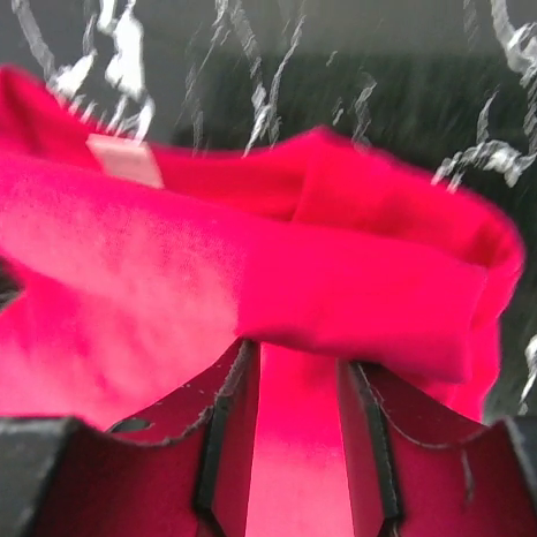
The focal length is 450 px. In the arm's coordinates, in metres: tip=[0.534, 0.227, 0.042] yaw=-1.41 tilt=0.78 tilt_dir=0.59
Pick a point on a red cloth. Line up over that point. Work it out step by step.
Red cloth: pixel (316, 248)
Going straight down, the gripper lands at: (296, 340)
Error right in the image ≈ 0.010 m
Error up in the image ≈ 0.031 m
Image right, in the arm's axes = (cos(yaw), sin(yaw)) = (cos(-1.41), sin(-1.41)) = (0.160, -0.987)
Image up, in the arm's axes = (-sin(yaw), cos(yaw)) = (0.987, 0.160)
Move = error right × image right + error up × image up = 0.010 × (0.160, -0.987) + 0.031 × (0.987, 0.160) = (0.032, -0.005) m
Goal = tip + move = (0.534, 0.227) + (0.032, -0.005) = (0.566, 0.222) m
Length of the move = √(0.032² + (-0.005)²) = 0.032 m
Lined up already (within 0.02 m)? 0.032 ≥ 0.02, so no
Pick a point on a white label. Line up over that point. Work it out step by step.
White label: pixel (127, 158)
Going straight down, the gripper lands at: (296, 340)
Error right in the image ≈ -0.079 m
Error up in the image ≈ 0.062 m
Image right, in the arm's axes = (cos(yaw), sin(yaw)) = (cos(-1.41), sin(-1.41)) = (0.160, -0.987)
Image up, in the arm's axes = (-sin(yaw), cos(yaw)) = (0.987, 0.160)
Move = error right × image right + error up × image up = -0.079 × (0.160, -0.987) + 0.062 × (0.987, 0.160) = (0.049, 0.088) m
Goal = tip + move = (0.534, 0.227) + (0.049, 0.088) = (0.583, 0.315) m
Length of the move = √(0.049² + 0.088²) = 0.101 m
Lined up already (within 0.02 m)? 0.101 ≥ 0.02, so no
